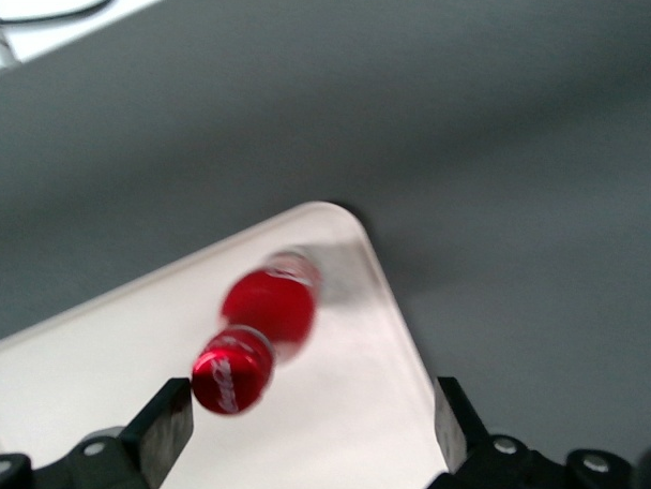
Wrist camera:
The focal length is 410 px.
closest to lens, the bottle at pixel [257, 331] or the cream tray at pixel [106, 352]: the bottle
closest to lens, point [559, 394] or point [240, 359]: point [240, 359]
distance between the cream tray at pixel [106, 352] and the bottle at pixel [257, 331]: 0.25m
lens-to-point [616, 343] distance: 0.31m
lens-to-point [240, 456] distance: 0.34m
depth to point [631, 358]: 0.31m
